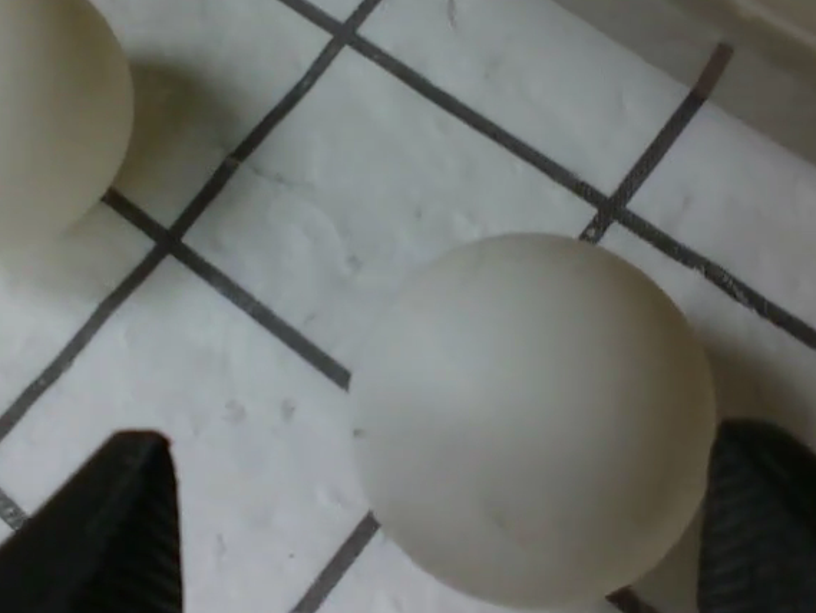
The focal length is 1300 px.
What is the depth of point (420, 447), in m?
0.131
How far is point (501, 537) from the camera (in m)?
0.130
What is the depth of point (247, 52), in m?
0.193
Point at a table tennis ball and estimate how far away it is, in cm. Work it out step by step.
Position in the image: (534, 401)
Opposite edges: (532, 236), (532, 606)
Size in the image = 606 - 236 = 370 px
Actual size ~ 3.8 cm
Distance from the camera = focal length * actual size / size in the image = 1300 * 3.8 / 370 = 13.4 cm
